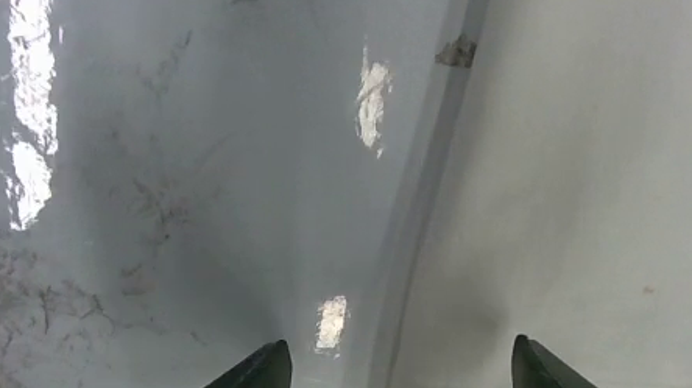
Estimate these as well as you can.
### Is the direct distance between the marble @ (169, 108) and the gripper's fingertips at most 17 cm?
yep

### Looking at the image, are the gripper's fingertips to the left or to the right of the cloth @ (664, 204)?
left

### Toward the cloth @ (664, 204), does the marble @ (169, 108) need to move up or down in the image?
down

